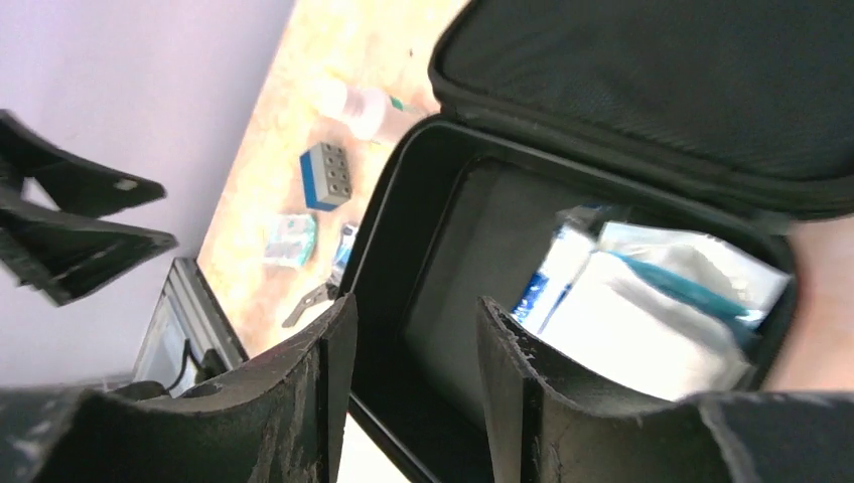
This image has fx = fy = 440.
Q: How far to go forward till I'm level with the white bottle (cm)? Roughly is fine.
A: Looks like 24 cm.
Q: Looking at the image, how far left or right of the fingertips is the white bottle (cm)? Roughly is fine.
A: 4 cm left, more or less.
